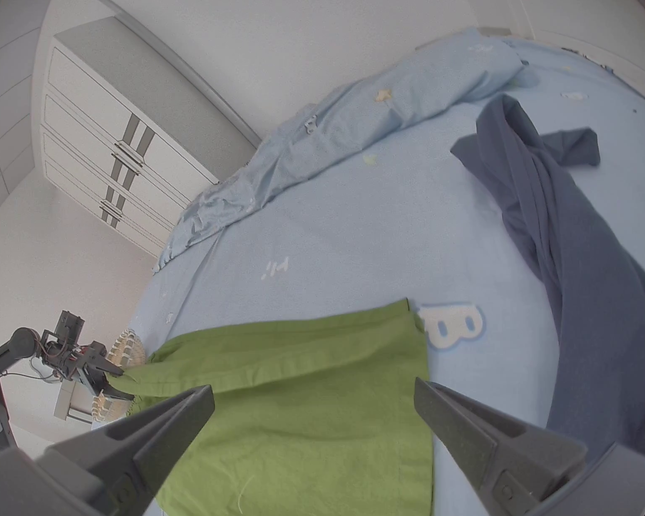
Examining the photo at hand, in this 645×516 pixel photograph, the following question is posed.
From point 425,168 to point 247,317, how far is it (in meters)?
0.303

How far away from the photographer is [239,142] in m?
1.347

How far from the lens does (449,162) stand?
23.5 cm

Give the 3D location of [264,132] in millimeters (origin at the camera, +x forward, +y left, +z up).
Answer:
(1396, 396, 896)

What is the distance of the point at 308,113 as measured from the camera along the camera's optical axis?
51.5 centimetres

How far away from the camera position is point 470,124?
255 millimetres

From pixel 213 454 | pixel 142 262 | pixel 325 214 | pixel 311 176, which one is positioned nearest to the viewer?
pixel 213 454

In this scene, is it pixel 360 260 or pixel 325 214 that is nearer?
pixel 360 260

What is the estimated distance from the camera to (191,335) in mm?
322

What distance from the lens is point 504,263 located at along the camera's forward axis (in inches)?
5.42

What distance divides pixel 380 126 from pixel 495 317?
35.7 centimetres

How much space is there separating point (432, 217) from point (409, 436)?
0.188 m

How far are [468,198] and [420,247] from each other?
2.94 inches

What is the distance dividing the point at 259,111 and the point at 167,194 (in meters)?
0.839

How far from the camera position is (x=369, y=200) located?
0.278m

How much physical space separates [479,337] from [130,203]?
2134mm

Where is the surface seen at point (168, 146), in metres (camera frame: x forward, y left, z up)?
(0.974, 0.837, 0.646)

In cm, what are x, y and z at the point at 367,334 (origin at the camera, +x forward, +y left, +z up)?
(16.0, -3.5, -5.8)

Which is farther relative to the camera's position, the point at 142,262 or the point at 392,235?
the point at 142,262

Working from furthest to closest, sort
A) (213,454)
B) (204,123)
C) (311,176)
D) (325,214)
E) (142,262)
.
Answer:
(142,262) → (204,123) → (311,176) → (325,214) → (213,454)

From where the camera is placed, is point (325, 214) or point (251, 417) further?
point (325, 214)

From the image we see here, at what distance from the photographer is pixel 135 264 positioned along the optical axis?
1.923 m

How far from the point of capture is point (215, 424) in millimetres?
176
